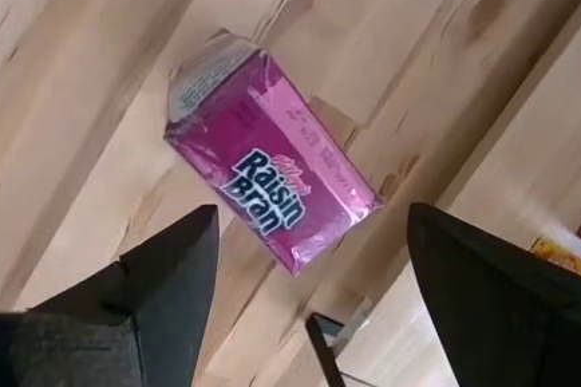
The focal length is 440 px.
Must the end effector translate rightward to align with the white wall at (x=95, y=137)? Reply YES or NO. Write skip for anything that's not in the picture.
skip
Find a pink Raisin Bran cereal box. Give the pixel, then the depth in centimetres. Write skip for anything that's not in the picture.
(x=269, y=178), 14.0 centimeters
